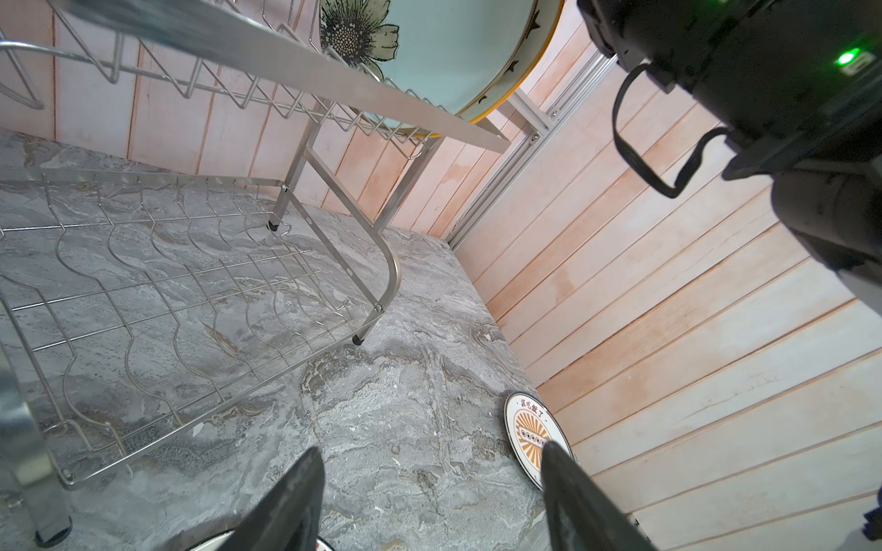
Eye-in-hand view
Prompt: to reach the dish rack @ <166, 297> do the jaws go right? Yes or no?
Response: No.

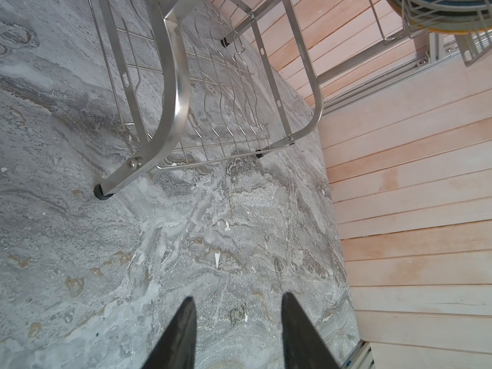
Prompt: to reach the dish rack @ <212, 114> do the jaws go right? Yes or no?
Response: No.

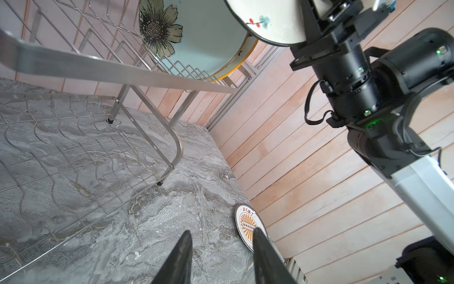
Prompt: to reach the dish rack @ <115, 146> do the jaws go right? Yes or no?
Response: No.

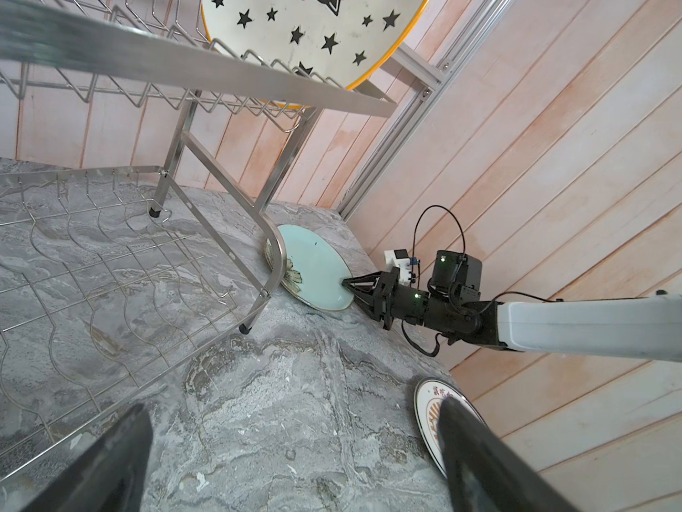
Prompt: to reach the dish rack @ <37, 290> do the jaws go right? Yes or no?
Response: No.

